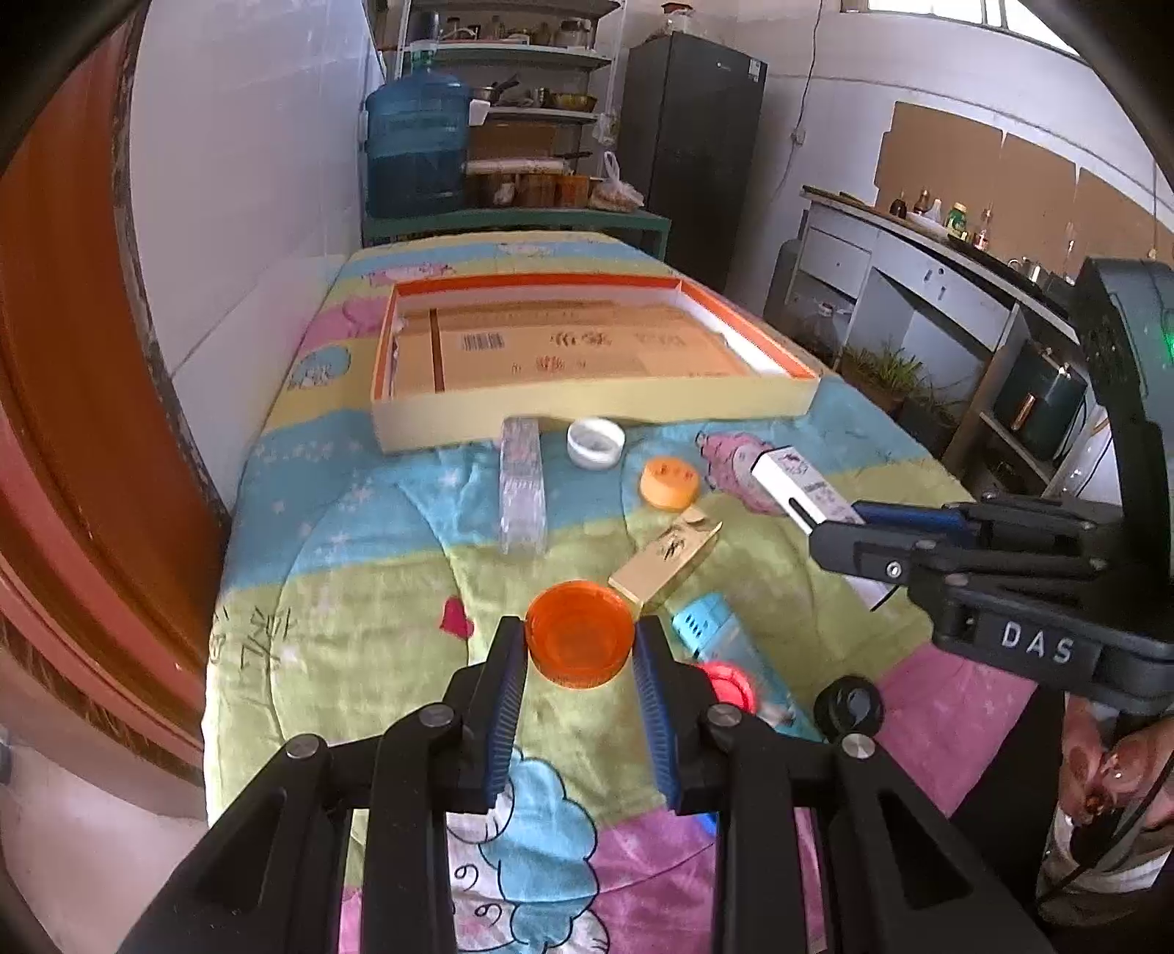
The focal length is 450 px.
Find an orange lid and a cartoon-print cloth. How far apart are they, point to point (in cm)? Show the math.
Orange lid: pixel (580, 630), depth ~ 11.4 cm
Cartoon-print cloth: pixel (365, 577), depth ~ 17.0 cm
Difference in the image plane ~ 8.9 cm
Depth difference = 17.0 - 11.4 = 5.6 cm
Straight-line distance = sqrt(difference in the image plane**2 + depth difference**2) = sqrt(8.9**2 + 5.6**2) = 10.5 cm
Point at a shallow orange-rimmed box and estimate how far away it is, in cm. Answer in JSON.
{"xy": [768, 382], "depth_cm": 27.4}
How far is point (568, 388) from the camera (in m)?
0.235
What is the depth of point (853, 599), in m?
0.188
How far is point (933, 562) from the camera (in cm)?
9.9
